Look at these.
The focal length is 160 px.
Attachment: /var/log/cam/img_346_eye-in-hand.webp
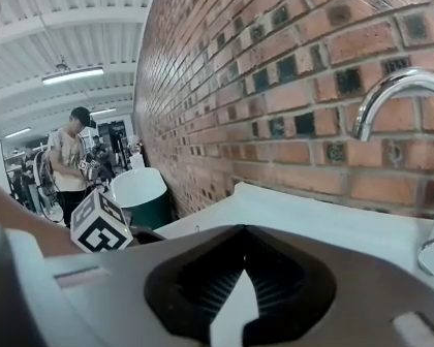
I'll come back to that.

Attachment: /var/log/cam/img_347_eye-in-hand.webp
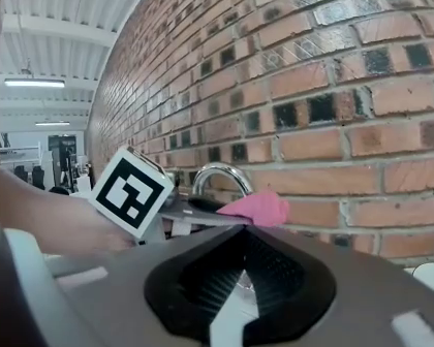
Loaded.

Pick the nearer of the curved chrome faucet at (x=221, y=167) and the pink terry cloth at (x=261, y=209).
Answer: the pink terry cloth
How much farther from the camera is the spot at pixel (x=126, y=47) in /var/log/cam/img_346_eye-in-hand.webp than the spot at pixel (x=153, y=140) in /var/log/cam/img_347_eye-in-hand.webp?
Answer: 162.0 centimeters
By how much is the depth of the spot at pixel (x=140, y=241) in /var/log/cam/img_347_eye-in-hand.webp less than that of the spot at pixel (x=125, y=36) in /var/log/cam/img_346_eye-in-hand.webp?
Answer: 179.9 centimeters
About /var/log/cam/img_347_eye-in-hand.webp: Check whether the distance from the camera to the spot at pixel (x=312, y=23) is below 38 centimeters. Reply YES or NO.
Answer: YES
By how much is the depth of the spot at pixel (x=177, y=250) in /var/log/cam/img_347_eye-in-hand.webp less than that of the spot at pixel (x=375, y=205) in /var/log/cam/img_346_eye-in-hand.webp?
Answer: 11.3 centimeters
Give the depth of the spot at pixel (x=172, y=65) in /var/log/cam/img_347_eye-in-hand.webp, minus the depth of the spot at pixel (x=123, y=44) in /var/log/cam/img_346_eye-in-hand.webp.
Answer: -168.2 centimeters
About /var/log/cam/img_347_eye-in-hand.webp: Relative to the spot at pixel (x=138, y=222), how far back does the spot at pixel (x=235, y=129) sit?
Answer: 19.1 centimeters
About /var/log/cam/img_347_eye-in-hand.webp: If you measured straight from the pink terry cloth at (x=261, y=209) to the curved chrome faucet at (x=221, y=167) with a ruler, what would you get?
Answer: 10.4 centimeters
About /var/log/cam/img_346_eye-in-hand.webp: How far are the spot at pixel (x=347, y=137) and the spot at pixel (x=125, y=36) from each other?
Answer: 340.9 centimeters
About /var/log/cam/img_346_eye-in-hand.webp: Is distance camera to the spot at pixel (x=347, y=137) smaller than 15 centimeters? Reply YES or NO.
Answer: NO
